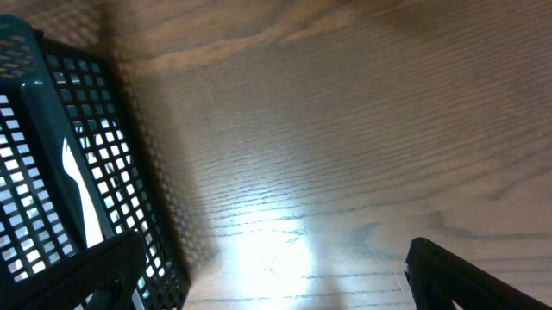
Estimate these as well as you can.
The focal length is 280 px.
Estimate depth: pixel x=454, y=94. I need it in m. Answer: around 0.233 m
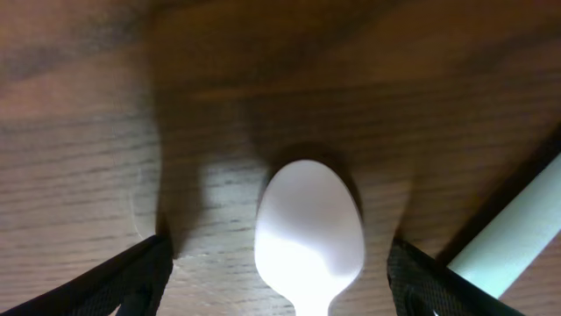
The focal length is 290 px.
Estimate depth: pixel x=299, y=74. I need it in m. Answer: around 0.071 m
